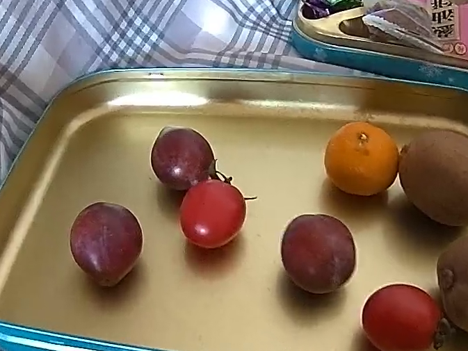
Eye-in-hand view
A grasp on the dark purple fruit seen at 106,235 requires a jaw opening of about 0.038 m.
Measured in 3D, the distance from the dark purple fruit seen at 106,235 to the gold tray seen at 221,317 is 0.070 m.
